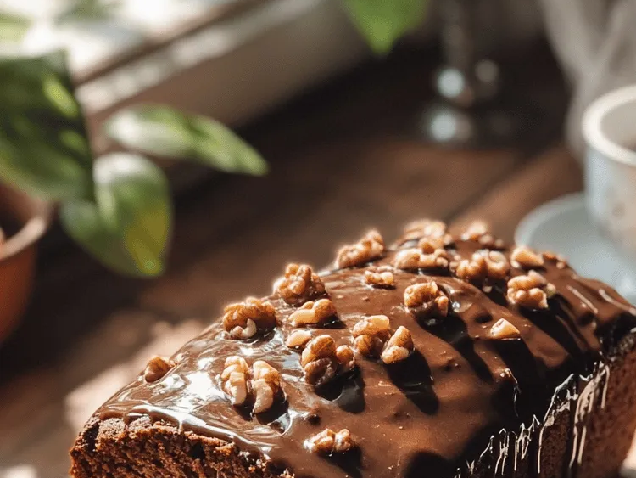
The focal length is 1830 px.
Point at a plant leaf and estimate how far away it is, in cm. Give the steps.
Pixel: (182, 137)
Endpoints: (109, 117), (267, 165)
Apparent size = √((267 - 109)² + (165 - 117)²) = 165 px
Physical size ≈ 7.3 cm
Distance from the camera = focal length · physical size / apparent size = 1830 · 7.3 / 165 = 81.0 cm
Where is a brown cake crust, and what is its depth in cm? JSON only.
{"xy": [398, 469], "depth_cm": 59.5}
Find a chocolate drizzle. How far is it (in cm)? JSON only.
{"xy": [409, 395], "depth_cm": 61.5}
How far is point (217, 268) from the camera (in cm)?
87.7
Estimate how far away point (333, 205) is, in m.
0.930
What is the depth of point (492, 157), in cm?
97.2
